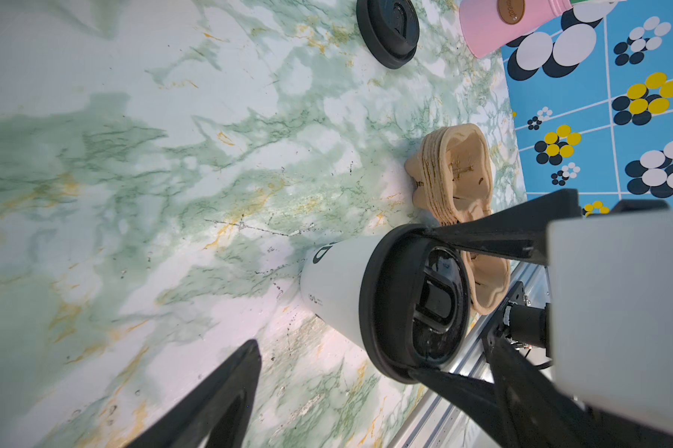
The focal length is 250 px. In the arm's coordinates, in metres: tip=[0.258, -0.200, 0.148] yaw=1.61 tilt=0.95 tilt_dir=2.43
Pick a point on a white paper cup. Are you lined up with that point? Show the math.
White paper cup: at (338, 283)
Spot straight below the gripper: (249, 304)
Gap right in the image ≈ 0.032 m
Gap up in the image ≈ 0.018 m
Image right, in the arm's axes = (cos(yaw), sin(yaw)) = (cos(1.61), sin(1.61)) = (-0.039, 0.999)
Image up, in the arm's axes = (-sin(yaw), cos(yaw)) = (-0.999, -0.039)
Move = gap right × image right + gap up × image up = 0.032 × (-0.039, 0.999) + 0.018 × (-0.999, -0.039) = (-0.019, 0.031) m
Goal = tip + move = (0.258, -0.200) + (-0.019, 0.031) = (0.239, -0.169) m
Length of the move = √((-0.019)² + 0.031²) = 0.036 m
Lined up (within 0.02 m)? 0.036 ≥ 0.02, so no
